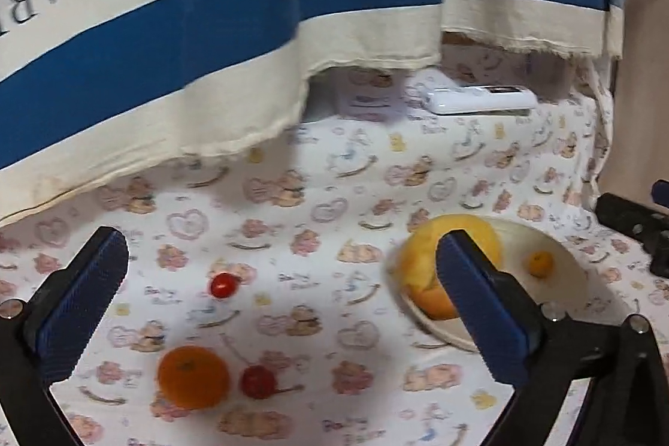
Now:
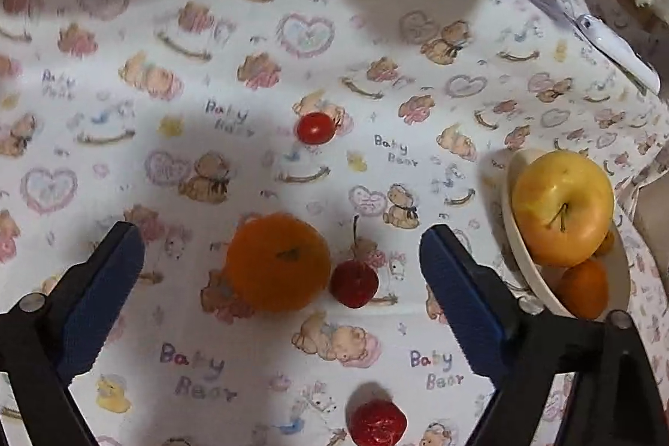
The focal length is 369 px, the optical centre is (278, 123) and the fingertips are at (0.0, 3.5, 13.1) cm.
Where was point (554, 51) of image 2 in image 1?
[390, 147]
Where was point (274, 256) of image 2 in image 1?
[177, 369]
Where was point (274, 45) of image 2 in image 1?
[171, 237]
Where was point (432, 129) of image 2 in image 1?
[329, 252]
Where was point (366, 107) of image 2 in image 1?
[264, 257]
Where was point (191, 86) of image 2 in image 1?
[131, 279]
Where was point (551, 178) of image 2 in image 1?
[416, 251]
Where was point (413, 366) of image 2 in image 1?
[327, 431]
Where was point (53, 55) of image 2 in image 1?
[35, 276]
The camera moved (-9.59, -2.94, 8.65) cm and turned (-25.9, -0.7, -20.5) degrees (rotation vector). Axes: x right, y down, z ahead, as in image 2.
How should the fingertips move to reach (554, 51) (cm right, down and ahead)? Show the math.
Match in image 1: (390, 147)
Lens distortion: too large to triangulate
Estimated depth: about 22.4 cm
Right of the camera: about 21.5 cm
Down from the camera: about -5.6 cm
From the fingertips = (right, down, depth) - fingertips = (21.5, -5.6, 22.4) - (0.0, 3.5, 13.1) = (21.5, -9.1, 9.3) cm
Between the fingers? no
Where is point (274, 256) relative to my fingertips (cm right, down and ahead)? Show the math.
Match in image 1: (177, 369)
Lens distortion: too large to triangulate
Estimated depth: about 15.4 cm
Right of the camera: about -0.2 cm
Down from the camera: about 5.8 cm
From the fingertips = (right, down, depth) - fingertips = (-0.2, 5.8, 15.4) - (0.0, 3.5, 13.1) = (-0.2, 2.3, 2.3) cm
Between the fingers? no
